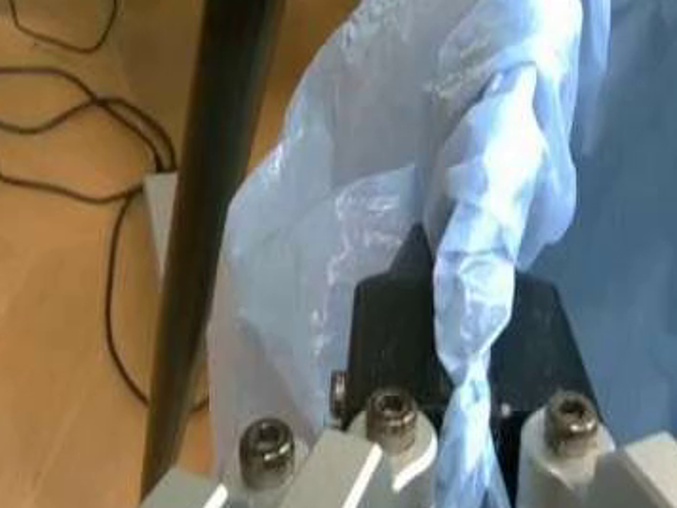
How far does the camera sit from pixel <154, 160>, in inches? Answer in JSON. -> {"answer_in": 42.3}
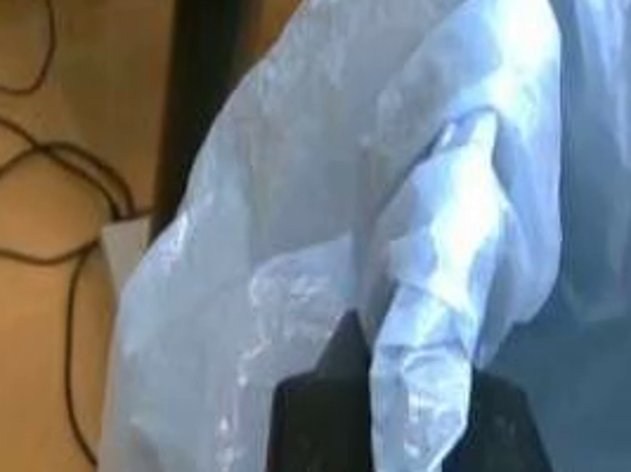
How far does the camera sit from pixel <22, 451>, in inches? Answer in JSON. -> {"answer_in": 35.4}
